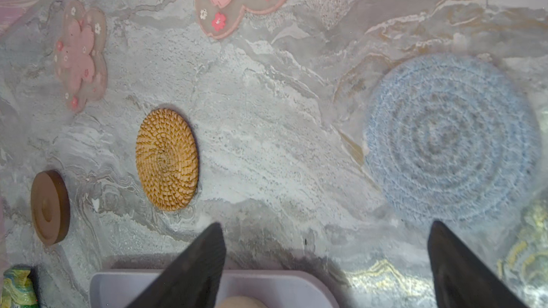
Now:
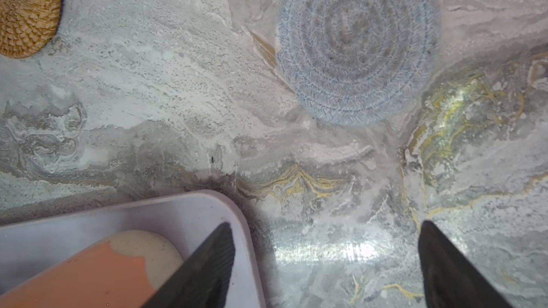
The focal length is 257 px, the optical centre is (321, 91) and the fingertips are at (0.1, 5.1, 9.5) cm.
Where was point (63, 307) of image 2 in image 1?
out of view
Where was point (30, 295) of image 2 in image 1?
out of view
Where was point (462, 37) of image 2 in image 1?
out of view
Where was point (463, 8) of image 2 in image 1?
out of view
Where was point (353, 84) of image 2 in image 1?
[443, 193]
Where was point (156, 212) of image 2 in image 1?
[258, 282]
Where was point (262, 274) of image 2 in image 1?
out of view
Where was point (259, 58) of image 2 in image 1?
[347, 156]
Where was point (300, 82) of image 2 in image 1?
[388, 185]
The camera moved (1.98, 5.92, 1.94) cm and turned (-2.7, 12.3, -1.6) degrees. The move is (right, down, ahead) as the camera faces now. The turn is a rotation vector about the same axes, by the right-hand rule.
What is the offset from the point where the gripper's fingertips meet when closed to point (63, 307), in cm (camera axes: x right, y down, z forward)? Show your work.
In image 1: out of view, so can't triangulate
Depth ≈ 13.8 cm
Right of the camera ≈ -13.9 cm
Down from the camera ≈ 10.8 cm
From the fingertips = (right, down, depth) - fingertips = (-13.9, 10.8, 13.8) - (0.1, 5.1, 9.5) = (-14.0, 5.7, 4.3) cm
Is that point where the fingertips would close? no
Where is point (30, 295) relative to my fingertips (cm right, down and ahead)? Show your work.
In image 1: out of view, so can't triangulate
Depth ≈ 14.0 cm
Right of the camera ≈ -15.9 cm
Down from the camera ≈ 10.4 cm
From the fingertips = (right, down, depth) - fingertips = (-15.9, 10.4, 14.0) - (0.1, 5.1, 9.5) = (-16.0, 5.3, 4.5) cm
Is that point where the fingertips would close? no
